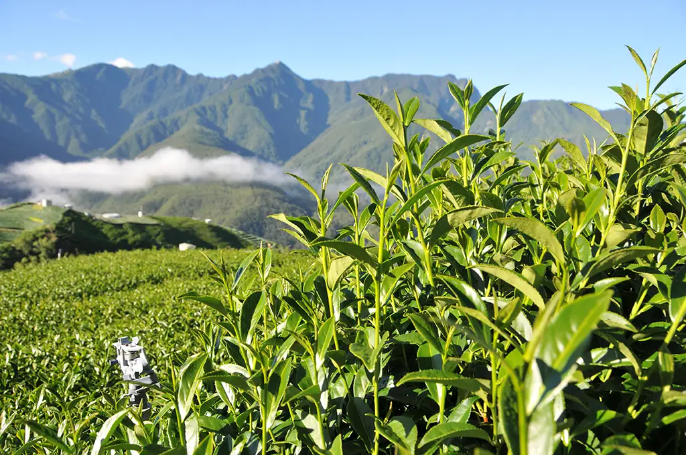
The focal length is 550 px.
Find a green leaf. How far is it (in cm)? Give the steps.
Pixel: (563, 346)
Edge pixels: (526, 409), (605, 290)
Apparent size = √((605 - 526)² + (409 - 290)²) = 143 px
True size ≈ 7.8 cm
Distance = focal length · true size / apparent size = 550 · 7.8 / 143 = 30.0 cm
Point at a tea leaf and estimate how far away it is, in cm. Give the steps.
Pixel: (440, 379)
Edge pixels: (402, 376), (478, 383)
Apparent size = √((478 - 402)² + (383 - 376)²) = 76 px
True size ≈ 5.4 cm
Distance = focal length · true size / apparent size = 550 · 5.4 / 76 = 39.1 cm
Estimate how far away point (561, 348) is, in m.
0.299
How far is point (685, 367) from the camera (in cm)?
44.3
